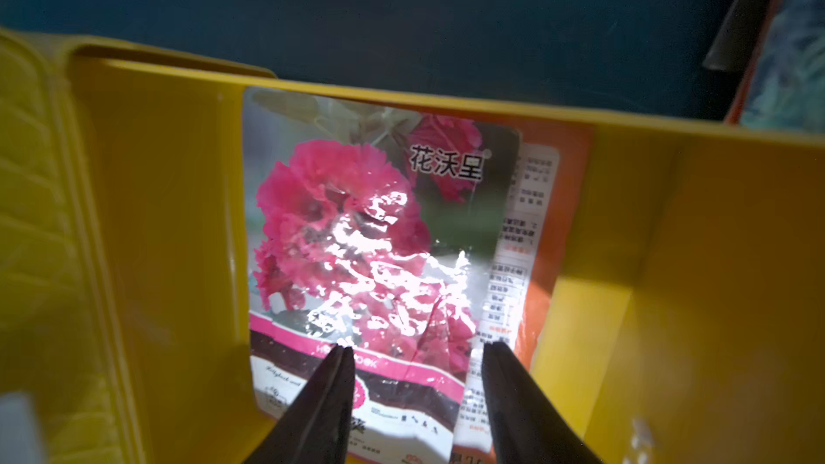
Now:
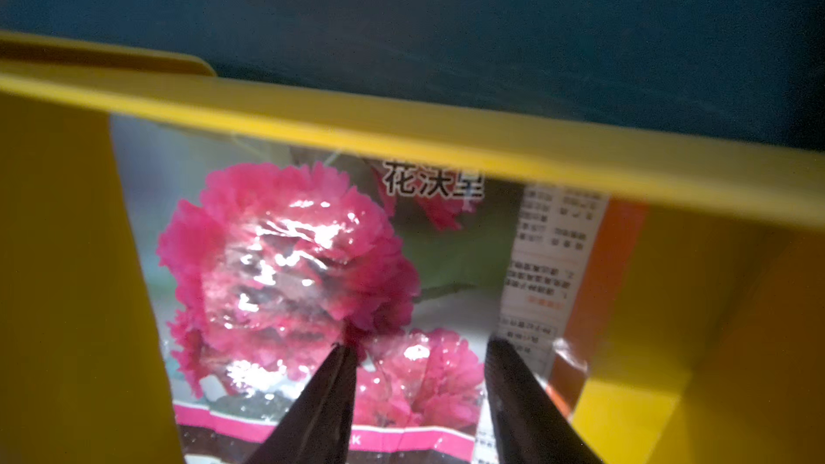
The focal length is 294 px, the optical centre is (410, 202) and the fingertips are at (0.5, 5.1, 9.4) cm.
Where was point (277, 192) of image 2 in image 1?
[339, 162]
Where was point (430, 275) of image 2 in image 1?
[438, 236]
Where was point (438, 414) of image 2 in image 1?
[438, 355]
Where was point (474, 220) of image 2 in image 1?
[473, 196]
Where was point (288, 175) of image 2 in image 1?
[346, 150]
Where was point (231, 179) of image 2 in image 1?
[310, 150]
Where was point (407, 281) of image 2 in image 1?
[422, 239]
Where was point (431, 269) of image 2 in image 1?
[440, 231]
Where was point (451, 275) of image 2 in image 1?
[454, 238]
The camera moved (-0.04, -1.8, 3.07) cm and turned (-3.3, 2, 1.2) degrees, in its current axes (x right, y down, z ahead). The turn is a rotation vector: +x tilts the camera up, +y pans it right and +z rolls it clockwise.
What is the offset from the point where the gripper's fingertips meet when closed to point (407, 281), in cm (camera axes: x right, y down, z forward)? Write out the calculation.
Match in image 1: (422, 239)
Lens distortion: small
Without the rotation = (422, 239) rotated by (3.3, -2, -1.2) degrees = (412, 222)
Shift in y = 222 - 281 = -59 px
Pixels from centre = 222 - 202 = 20 px
Depth = (focal length * move down - pixels from centre * move ahead) / shift = (294 * (-1.8) - 20 * 3.07) / (-59) = (-529.2 - 61.4) / (-59) = -590.6 / (-59) = 10.0 cm
Right of the camera: about -0.1 cm
Down from the camera: about 2.5 cm
Offset = (right, down, depth) - fingertips = (-0.1, 2.5, 10.0) - (0.5, 5.1, 9.4) = (-0.6, -2.6, 0.6) cm
Would the fingertips close on that exact spot? no
